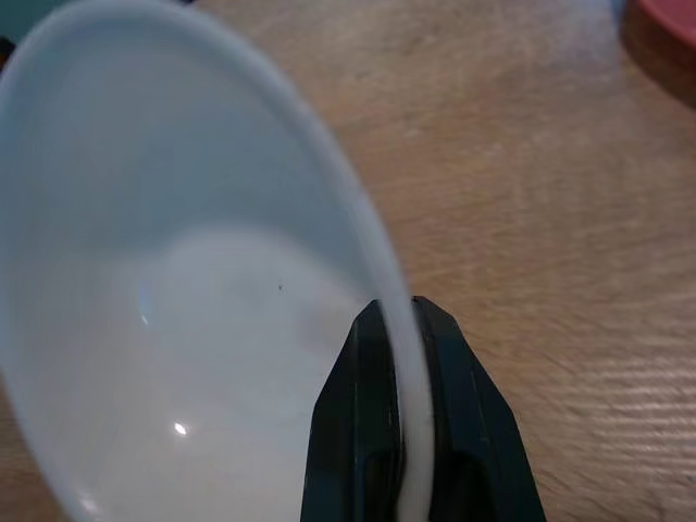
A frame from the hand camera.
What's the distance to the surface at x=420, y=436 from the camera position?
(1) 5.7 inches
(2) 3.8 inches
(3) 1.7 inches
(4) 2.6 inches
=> 4
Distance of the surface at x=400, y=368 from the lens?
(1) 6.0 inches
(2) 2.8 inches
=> 2
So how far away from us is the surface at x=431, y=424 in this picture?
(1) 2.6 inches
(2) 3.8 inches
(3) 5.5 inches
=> 1
